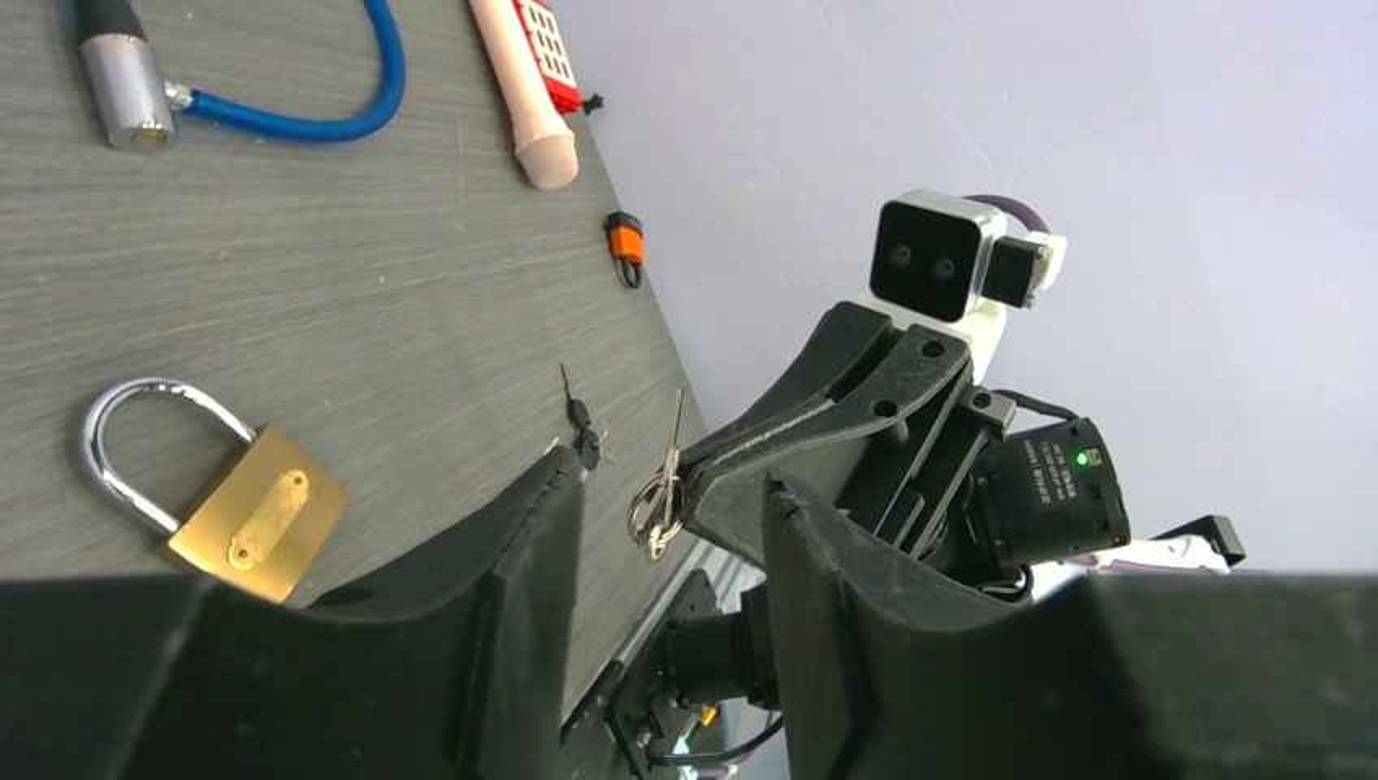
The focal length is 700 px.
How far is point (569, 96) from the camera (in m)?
0.628
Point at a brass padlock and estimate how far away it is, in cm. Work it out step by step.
Pixel: (251, 537)
Edges: (170, 551), (236, 419)
Apparent size = sqrt((236 - 170)^2 + (551 - 419)^2) = 148 px
Real size ≈ 6.1 cm
Depth = focal length * real size / apparent size = 700 * 6.1 / 148 = 28.9 cm
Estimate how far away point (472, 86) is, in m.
0.556
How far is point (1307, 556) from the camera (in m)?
0.686
